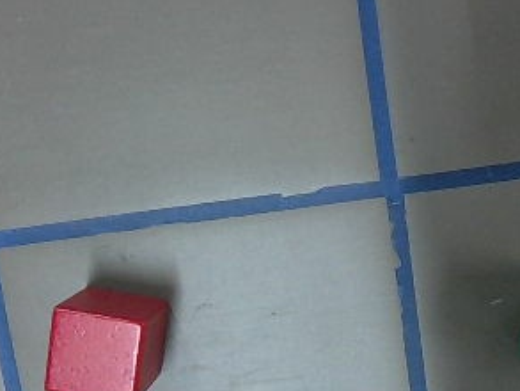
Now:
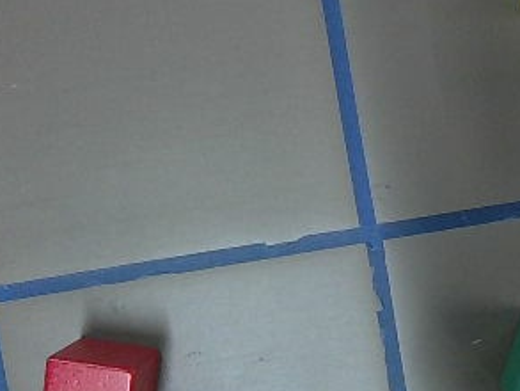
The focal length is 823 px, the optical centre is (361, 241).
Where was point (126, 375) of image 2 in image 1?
[136, 328]
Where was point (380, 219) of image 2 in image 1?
[402, 173]
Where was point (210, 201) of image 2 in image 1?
[224, 148]
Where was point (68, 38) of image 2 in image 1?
out of view
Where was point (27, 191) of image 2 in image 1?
[32, 132]
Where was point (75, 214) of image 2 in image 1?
[83, 157]
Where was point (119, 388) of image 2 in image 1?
[128, 340]
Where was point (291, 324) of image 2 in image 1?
[306, 278]
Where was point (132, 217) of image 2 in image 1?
[142, 163]
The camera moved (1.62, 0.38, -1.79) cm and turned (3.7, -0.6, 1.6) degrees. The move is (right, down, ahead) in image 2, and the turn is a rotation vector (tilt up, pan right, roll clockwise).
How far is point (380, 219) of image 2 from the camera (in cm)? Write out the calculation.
Match in image 1: (402, 173)
Lens distortion: small
With the camera's turn undone = (402, 173) rotated by (-3.7, 0.6, -1.6) degrees = (409, 225)
Shift in x = 409 - 380 = 29 px
Pixels from centre = 409 - 361 = 48 px
Depth = (focal length * move right - pixels from centre * move ahead) / shift = (823 * 1.62 - 48 * (-1.79)) / 29 = (1333.26 - (-85.92)) / 29 = 1419.18 / 29 = 48.9 cm
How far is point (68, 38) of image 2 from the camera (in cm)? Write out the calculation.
Match in image 1: out of view, so can't triangulate
Depth: about 47.6 cm
